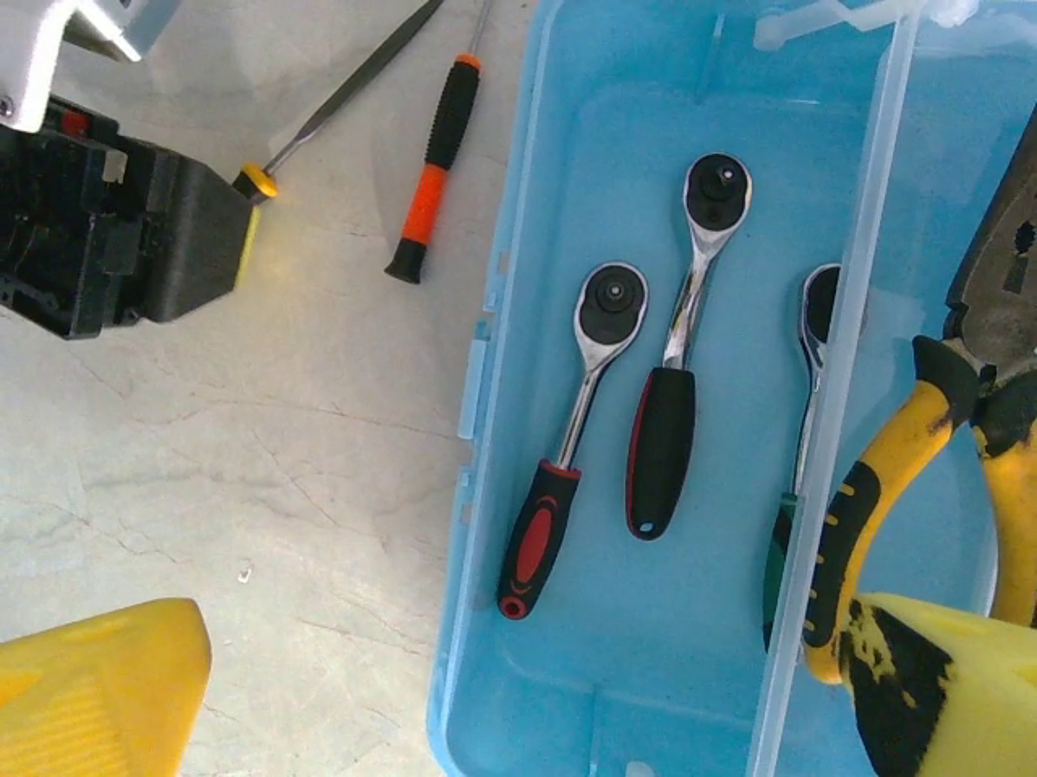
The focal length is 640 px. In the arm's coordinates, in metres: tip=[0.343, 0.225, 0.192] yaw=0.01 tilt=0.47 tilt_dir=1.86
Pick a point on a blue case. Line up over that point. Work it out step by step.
Blue case: pixel (486, 373)
Spot straight below the gripper: (578, 476)
Error right in the image ≈ -0.025 m
Error up in the image ≈ 0.040 m
Image right, in the arm's axes = (cos(yaw), sin(yaw)) = (cos(0.01), sin(0.01)) = (1.000, 0.010)
Image up, in the arm's axes = (-sin(yaw), cos(yaw)) = (-0.010, 1.000)
Move = error right · image right + error up · image up = -0.025 · (1.000, 0.010) + 0.040 · (-0.010, 1.000) = (-0.025, 0.040) m
Target = tip + move = (0.343, 0.225) + (-0.025, 0.040) = (0.318, 0.265) m
Distance to move = √((-0.025)² + 0.040²) = 0.047 m
Lined up to begin with (within 0.02 m)? 0.047 ≥ 0.02, so no
